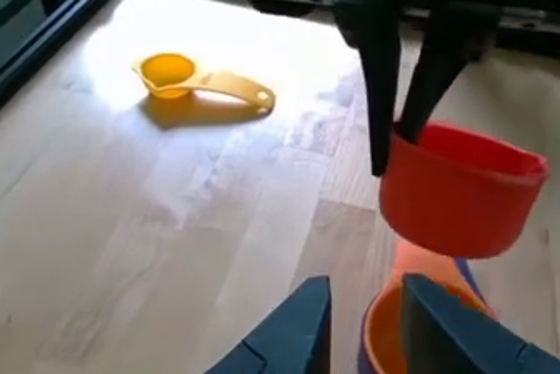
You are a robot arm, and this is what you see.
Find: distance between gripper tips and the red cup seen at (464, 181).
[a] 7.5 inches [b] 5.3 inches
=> b
